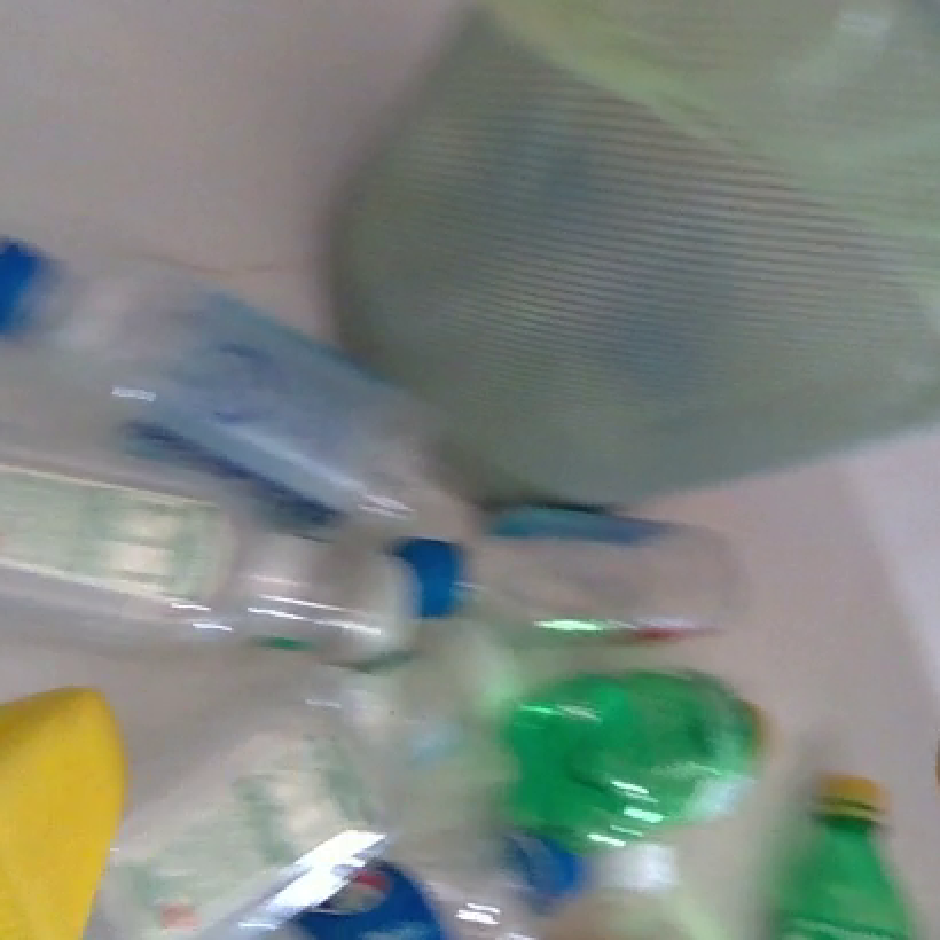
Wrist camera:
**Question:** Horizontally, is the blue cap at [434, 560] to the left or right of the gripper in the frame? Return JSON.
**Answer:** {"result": "left"}

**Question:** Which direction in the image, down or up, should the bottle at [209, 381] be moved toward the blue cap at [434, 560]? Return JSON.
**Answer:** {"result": "down"}

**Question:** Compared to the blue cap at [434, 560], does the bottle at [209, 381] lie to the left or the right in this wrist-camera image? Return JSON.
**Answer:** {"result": "left"}

